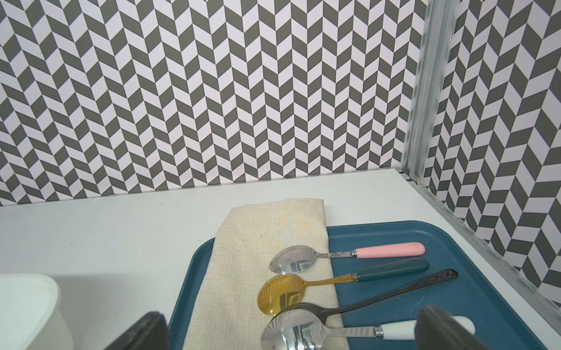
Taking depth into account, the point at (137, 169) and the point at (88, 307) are twenty-seven centimetres apart.
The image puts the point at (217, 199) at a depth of forty-five centimetres.
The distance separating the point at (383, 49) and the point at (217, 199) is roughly thirty-eight centimetres.
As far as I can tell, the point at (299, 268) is twenty-nine centimetres from the camera.
